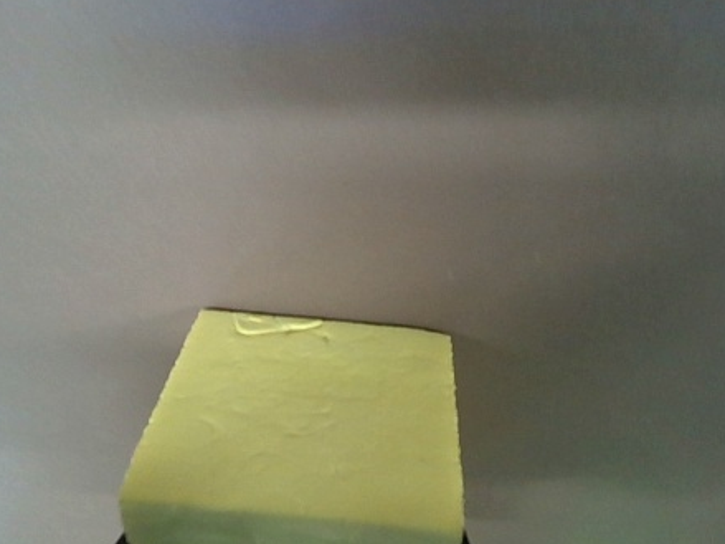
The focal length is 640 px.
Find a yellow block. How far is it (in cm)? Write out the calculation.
Pixel: (293, 496)
Edges: (126, 479), (461, 512)
Size in pixels = sqrt((461 - 126)^2 + (512 - 479)^2) = 337 px
Physical size ≈ 6.1 cm
Distance from the camera = focal length * physical size / size in pixels = 640 * 6.1 / 337 = 11.6 cm
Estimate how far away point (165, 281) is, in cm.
15.7
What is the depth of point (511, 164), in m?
0.13
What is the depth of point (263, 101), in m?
0.13
